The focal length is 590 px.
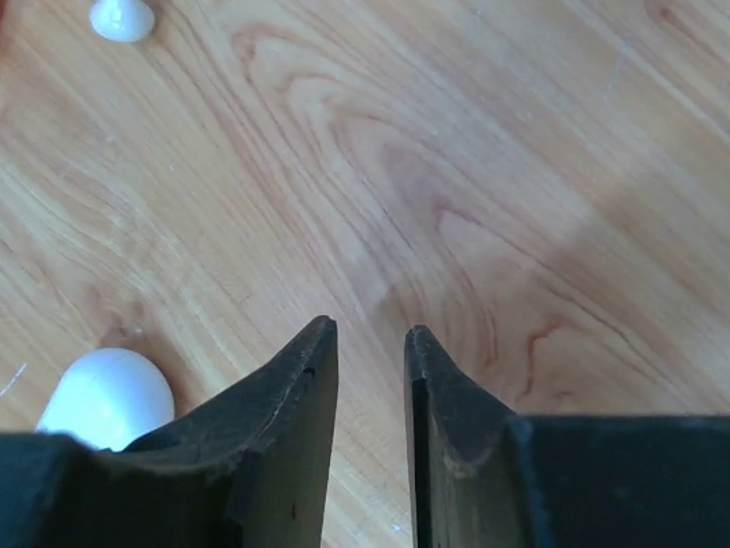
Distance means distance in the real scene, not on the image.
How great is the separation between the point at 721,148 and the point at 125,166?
0.169 meters

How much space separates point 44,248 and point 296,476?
0.160 m

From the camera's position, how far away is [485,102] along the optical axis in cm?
14.3

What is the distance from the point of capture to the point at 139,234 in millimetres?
194

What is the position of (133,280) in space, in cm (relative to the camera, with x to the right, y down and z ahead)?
(-7.7, 0.2, 19.9)

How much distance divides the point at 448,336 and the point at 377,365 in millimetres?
23

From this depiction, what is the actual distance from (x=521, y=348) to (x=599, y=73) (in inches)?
2.75

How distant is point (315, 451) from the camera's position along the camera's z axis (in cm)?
11.8

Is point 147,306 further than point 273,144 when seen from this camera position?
Yes

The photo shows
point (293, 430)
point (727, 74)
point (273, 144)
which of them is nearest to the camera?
point (293, 430)

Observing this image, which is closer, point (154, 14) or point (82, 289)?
point (154, 14)

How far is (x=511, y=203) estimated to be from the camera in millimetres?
145

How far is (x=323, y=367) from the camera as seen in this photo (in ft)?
0.424

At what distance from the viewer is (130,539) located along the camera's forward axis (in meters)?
0.045

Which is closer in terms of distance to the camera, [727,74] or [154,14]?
[727,74]

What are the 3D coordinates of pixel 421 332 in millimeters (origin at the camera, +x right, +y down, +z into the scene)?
(13, 13, 132)

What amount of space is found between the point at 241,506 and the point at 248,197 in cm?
12.4

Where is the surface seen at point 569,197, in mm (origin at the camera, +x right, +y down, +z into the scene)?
(50, -18, 140)

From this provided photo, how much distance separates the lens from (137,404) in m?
0.184

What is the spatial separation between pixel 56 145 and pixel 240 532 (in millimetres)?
180

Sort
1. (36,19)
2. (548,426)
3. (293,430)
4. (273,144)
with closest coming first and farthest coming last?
(548,426) < (293,430) < (273,144) < (36,19)

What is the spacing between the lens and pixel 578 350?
0.145 meters

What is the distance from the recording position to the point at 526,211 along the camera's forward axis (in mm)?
144
